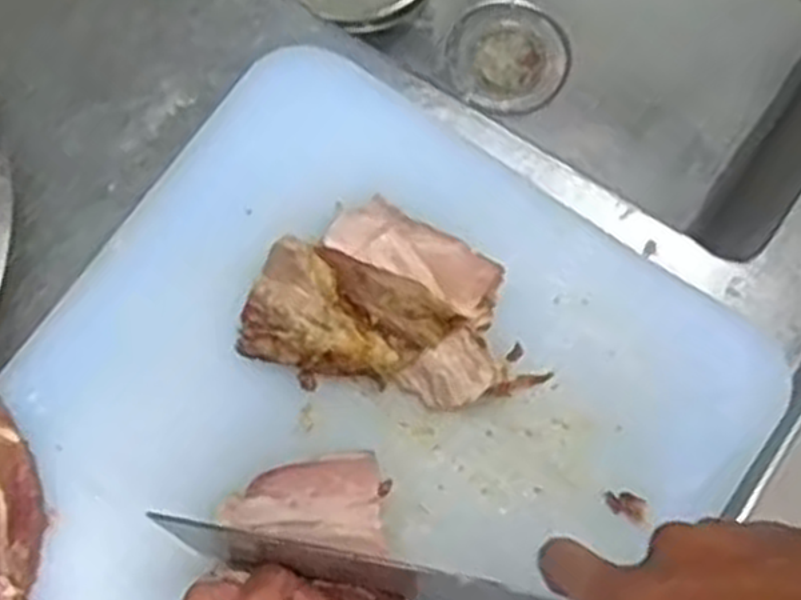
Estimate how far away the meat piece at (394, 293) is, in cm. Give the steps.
Opposite edges: (273, 243), (548, 379)
Physical size ≈ 15.9 cm
Apparent size = √((548 - 273)² + (379 - 243)²) = 307 px
Focal length ≈ 1050 px
Depth = focal length × physical size / apparent size = 1050 × 15.9 / 307 = 54.4 cm
